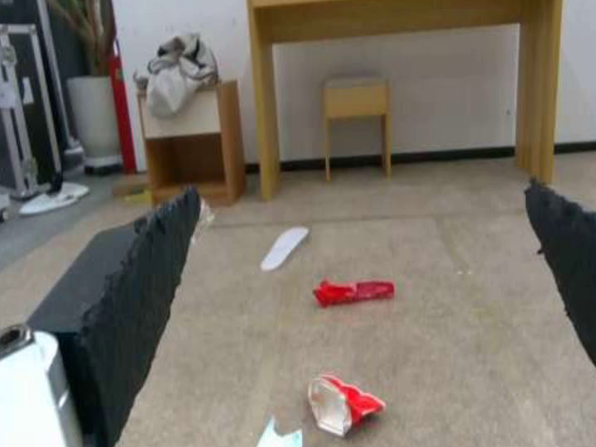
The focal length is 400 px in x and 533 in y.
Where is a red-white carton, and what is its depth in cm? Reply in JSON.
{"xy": [342, 401], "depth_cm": 76.7}
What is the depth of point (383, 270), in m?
1.29
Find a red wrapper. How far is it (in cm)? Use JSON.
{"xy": [353, 290], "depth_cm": 114.3}
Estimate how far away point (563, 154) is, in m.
2.23
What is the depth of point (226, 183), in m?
2.03
